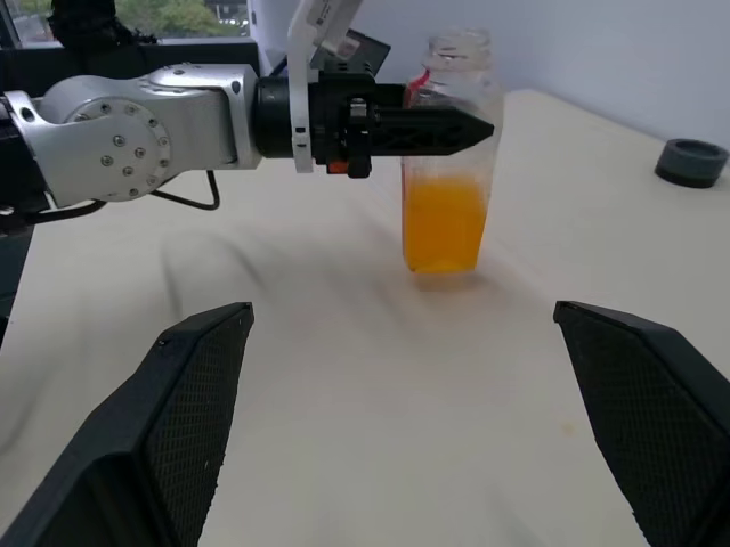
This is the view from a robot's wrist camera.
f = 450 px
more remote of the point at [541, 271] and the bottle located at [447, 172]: point at [541, 271]
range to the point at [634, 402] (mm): 75
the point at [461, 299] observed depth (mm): 343
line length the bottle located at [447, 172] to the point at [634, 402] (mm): 241
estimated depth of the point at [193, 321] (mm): 86
